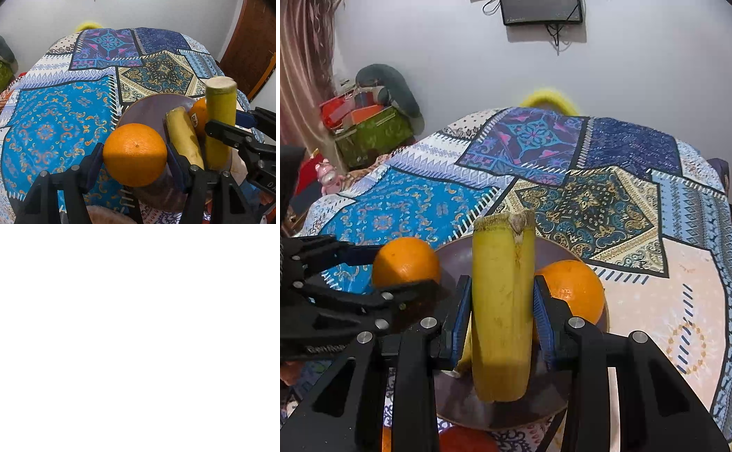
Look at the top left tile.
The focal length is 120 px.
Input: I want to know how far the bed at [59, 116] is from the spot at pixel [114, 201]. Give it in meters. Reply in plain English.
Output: Measured in 3D, the distance from the bed at [59, 116] to the spot at pixel [114, 201] is 0.160 meters.
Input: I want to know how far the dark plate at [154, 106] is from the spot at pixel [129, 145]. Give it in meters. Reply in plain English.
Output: Measured in 3D, the distance from the dark plate at [154, 106] to the spot at pixel [129, 145] is 0.116 meters.
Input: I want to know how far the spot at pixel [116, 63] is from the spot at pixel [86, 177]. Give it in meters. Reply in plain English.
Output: Measured in 3D, the distance from the spot at pixel [116, 63] to the spot at pixel [86, 177] is 0.284 meters.
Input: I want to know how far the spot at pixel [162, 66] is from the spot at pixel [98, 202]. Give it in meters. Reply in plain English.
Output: Measured in 3D, the distance from the spot at pixel [162, 66] to the spot at pixel [98, 202] is 0.305 meters.
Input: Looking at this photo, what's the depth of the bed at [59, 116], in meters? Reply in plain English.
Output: In camera coordinates, the bed at [59, 116] has a depth of 0.169 meters.
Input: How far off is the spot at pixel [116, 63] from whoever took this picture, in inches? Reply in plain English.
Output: The spot at pixel [116, 63] appears at a camera distance of 11.3 inches.
